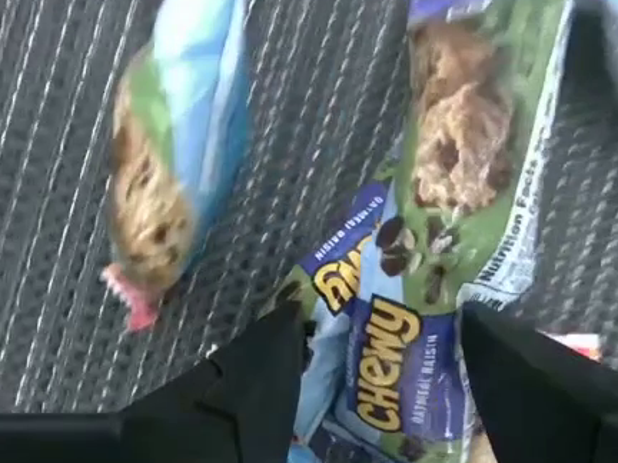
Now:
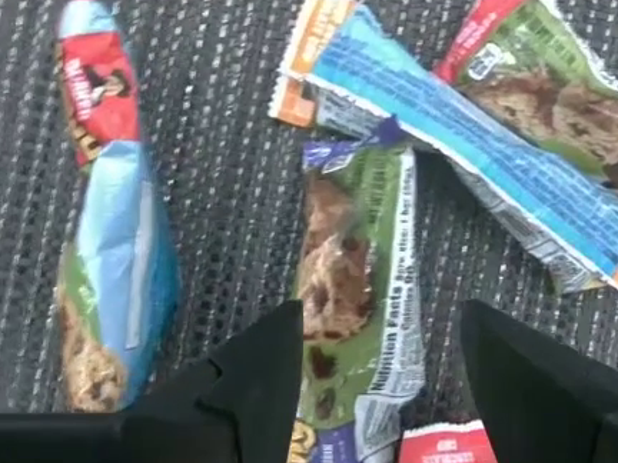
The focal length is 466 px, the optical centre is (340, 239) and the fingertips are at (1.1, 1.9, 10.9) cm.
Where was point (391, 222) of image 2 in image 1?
[541, 76]
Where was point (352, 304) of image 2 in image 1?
[484, 171]
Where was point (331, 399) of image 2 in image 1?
[439, 282]
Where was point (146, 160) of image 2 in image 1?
out of view
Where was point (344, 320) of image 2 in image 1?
[472, 189]
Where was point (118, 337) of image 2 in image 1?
[191, 175]
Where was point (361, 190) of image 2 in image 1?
[508, 33]
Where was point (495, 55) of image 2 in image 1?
out of view
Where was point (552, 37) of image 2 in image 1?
out of view
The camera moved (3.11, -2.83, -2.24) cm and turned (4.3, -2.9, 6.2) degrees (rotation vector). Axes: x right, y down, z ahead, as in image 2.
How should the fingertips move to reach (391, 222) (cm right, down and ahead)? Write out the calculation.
In image 1: (541, 76)
Lens distortion: small
Without the rotation = (541, 76) rotated by (-4.3, 2.9, -6.2) degrees = (547, 89)
Shift in x = 547 - 391 = 156 px
Pixels from centre = 547 - 340 = 207 px
Depth = (focal length * move right - pixels from centre * move ahead) / shift = (466 * 3.11 - 207 * (-2.24)) / 156 = (1449.26 - (-463.68)) / 156 = 1912.94 / 156 = 12.3 cm
Right of the camera = (x - centre x) * depth / focal length = (391 - 340) * 12.3 / 466 = 1.3 cm
Down from the camera = (y - centre y) * depth / focal length = (222 - 239) * 12.3 / 466 = -0.4 cm
Offset = (right, down, depth) - fingertips = (1.3, -0.4, 12.3) - (1.1, 1.9, 10.9) = (0.2, -2.3, 1.4) cm
Between the fingers? no
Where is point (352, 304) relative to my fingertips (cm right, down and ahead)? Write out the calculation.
In image 1: (484, 171)
Lens distortion: small
Without the rotation = (484, 171) rotated by (-4.3, 2.9, -6.2) degrees = (502, 189)
Shift in x = 502 - 352 = 150 px
Pixels from centre = 502 - 340 = 162 px
Depth = (focal length * move right - pixels from centre * move ahead) / shift = (466 * 3.11 - 162 * (-2.24)) / 150 = (1449.26 - (-362.88)) / 150 = 1812.14 / 150 = 12.1 cm
Right of the camera = (x - centre x) * depth / focal length = (352 - 340) * 12.1 / 466 = 0.3 cm
Down from the camera = (y - centre y) * depth / focal length = (304 - 239) * 12.1 / 466 = 1.7 cm
Offset = (right, down, depth) - fingertips = (0.3, 1.7, 12.1) - (1.1, 1.9, 10.9) = (-0.8, -0.2, 1.2) cm
Between the fingers? maybe
